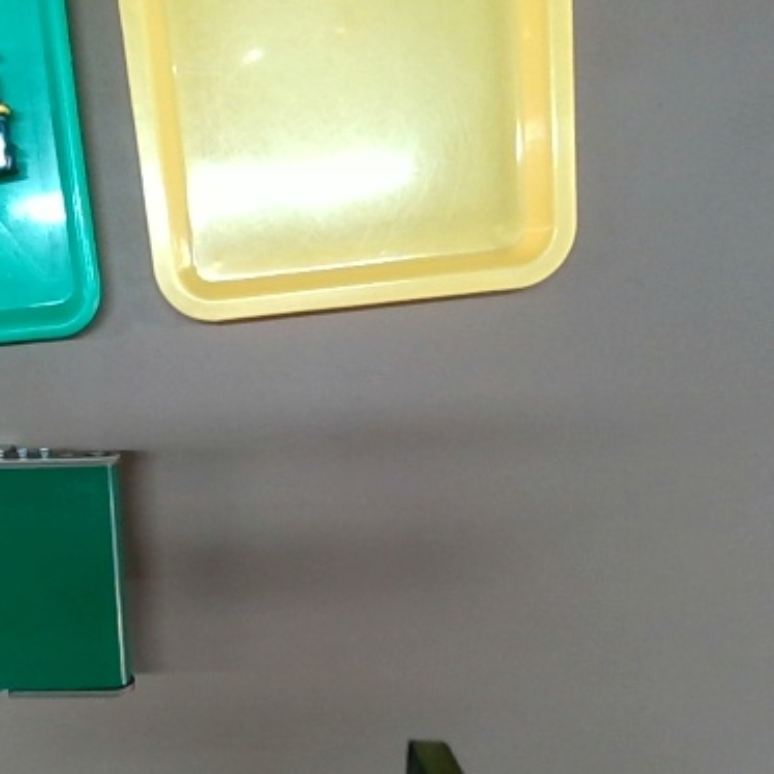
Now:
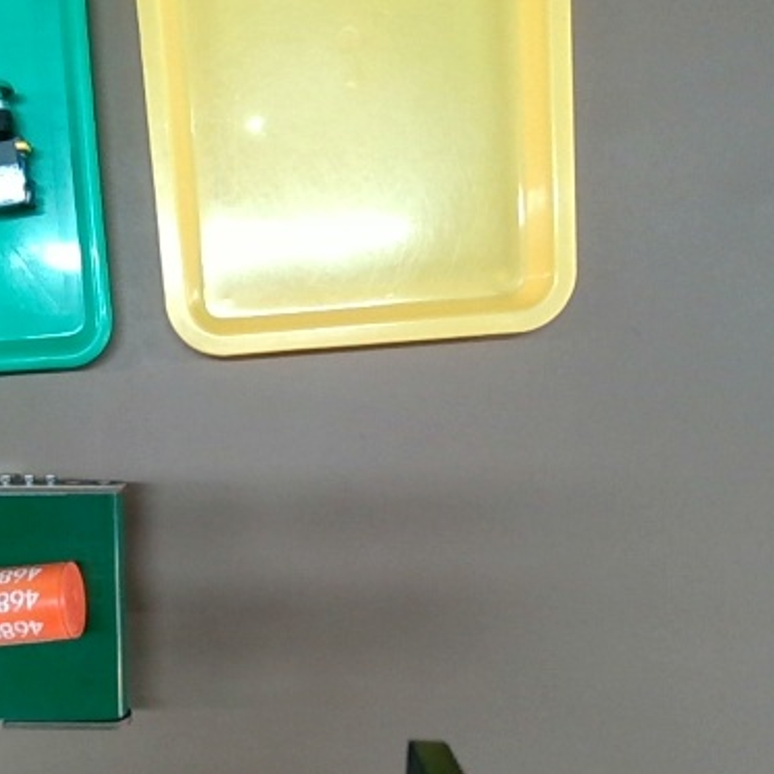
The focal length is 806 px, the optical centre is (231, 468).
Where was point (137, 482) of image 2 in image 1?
[133, 451]
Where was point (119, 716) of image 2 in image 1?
[122, 684]
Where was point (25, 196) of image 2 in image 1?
[6, 161]
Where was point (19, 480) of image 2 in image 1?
[13, 454]
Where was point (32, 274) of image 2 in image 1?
[17, 242]
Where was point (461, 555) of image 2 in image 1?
[461, 514]
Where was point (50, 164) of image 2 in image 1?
[31, 126]
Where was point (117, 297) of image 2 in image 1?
[105, 263]
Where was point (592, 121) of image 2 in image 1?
[593, 62]
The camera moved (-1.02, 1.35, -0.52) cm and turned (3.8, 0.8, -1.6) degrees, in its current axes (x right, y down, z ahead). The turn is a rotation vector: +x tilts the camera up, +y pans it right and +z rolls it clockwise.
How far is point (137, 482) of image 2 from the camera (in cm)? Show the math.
Same point in image 1: (133, 451)
Lens distortion: small
Without the rotation = (133, 451) rotated by (-3.8, -0.8, 1.6) degrees = (121, 502)
Disparity in y = 502 - 482 = 20 px
Pixels from centre = 502 - 468 = 34 px
Depth = (focal length · move down - pixels from centre · move ahead) / disparity = (806 · 1.35 - 34 · (-0.52)) / 20 = (1088.1 - (-17.68)) / 20 = 1105.78 / 20 = 55.3 cm
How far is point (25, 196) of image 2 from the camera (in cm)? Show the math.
Same point in image 1: (6, 161)
Lens distortion: small
Without the rotation = (6, 161) rotated by (-3.8, -0.8, 1.6) degrees = (7, 214)
Disparity in x = 7 - 25 = -18 px
Pixels from centre = 7 - 231 = -224 px
Depth = (focal length · move right - pixels from centre · move ahead) / disparity = (806 · (-1.02) - (-224) · (-0.52)) / (-18) = (-822.12 - 116.48) / (-18) = -938.6 / (-18) = 52.1 cm
